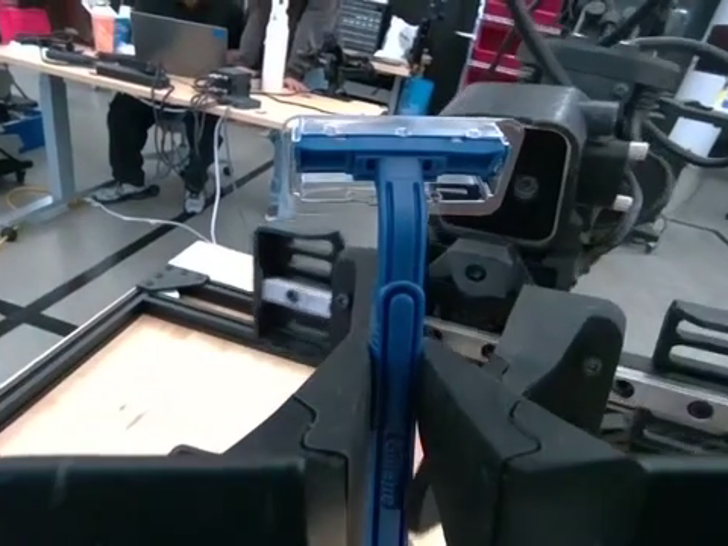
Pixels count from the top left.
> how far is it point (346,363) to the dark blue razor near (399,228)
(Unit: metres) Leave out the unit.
0.027
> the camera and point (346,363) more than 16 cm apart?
No
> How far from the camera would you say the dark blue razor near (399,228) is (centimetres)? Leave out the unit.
9.1
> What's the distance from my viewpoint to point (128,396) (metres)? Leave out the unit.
0.424
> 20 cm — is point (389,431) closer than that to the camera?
Yes
